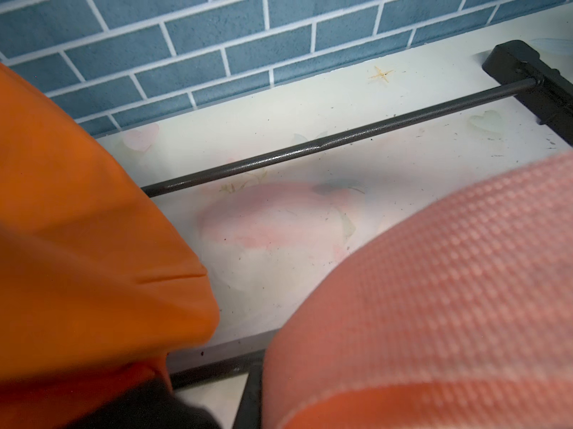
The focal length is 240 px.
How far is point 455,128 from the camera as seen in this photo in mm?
293

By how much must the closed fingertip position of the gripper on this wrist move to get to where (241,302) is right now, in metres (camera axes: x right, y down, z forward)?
(-0.031, 0.016, 0.112)

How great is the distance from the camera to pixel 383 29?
36.6cm

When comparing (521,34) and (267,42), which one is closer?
(267,42)

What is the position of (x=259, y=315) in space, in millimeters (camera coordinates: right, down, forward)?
(-24, 81, 198)

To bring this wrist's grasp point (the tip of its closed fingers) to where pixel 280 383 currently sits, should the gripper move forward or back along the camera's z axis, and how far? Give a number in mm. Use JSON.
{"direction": "back", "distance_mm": 29}

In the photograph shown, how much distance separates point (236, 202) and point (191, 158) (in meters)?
0.085

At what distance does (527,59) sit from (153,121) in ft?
1.501

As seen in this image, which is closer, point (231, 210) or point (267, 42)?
point (231, 210)

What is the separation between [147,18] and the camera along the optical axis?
0.255 metres

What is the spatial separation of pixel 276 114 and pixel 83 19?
21.4 cm

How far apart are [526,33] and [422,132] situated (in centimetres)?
23.1

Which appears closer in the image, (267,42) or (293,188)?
(293,188)

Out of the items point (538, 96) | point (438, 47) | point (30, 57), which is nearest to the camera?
point (30, 57)

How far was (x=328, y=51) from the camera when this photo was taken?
362 millimetres

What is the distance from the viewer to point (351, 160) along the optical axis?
276mm

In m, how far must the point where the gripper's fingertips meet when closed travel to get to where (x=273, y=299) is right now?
0.113

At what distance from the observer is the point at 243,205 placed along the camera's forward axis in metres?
0.251

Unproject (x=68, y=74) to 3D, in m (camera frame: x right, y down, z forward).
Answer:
(-0.247, -0.149, 0.261)

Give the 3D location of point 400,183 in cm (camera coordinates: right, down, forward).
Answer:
(11.5, -2.8, 26.0)

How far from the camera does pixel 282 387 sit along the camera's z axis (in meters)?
0.062

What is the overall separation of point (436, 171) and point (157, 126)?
1.106 feet

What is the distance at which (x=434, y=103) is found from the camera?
31.6 cm

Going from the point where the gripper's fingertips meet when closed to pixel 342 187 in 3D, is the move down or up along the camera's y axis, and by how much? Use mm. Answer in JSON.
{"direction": "up", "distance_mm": 82}

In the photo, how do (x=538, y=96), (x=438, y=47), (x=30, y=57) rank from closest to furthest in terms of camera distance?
(x=30, y=57) < (x=538, y=96) < (x=438, y=47)

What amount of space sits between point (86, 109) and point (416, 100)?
41.4 cm

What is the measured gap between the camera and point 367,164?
272 mm
